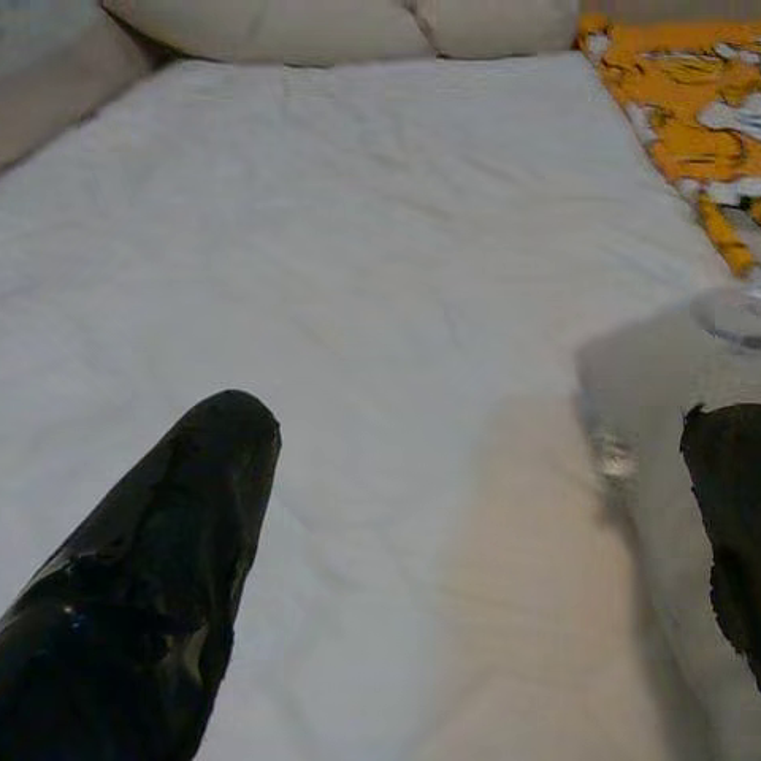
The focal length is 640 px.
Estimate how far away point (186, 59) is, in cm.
101.6
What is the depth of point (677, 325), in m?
0.30
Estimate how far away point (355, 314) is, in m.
0.47
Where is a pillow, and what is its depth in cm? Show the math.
Location: (300, 32)
Endpoints: (145, 32), (420, 32)
Apparent size = 420 − 145 = 275 px
Real size ≈ 42.1 cm
Depth = focal length × real size / apparent size = 640 × 42.1 / 275 = 98.0 cm
